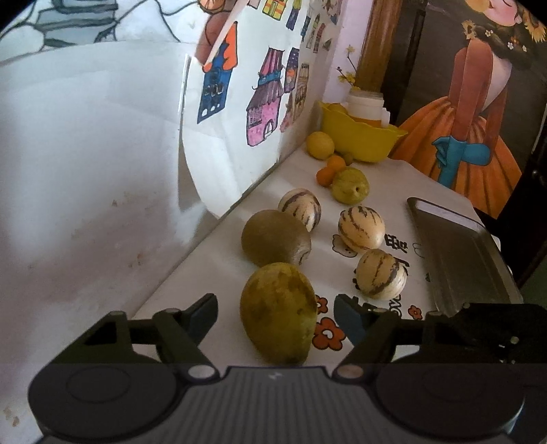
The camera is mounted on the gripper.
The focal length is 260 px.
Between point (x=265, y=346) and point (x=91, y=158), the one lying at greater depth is point (x=265, y=346).
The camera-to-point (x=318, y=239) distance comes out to 11 inches.
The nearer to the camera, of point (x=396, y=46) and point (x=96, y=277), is point (x=96, y=277).
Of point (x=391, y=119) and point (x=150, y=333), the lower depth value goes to point (x=150, y=333).
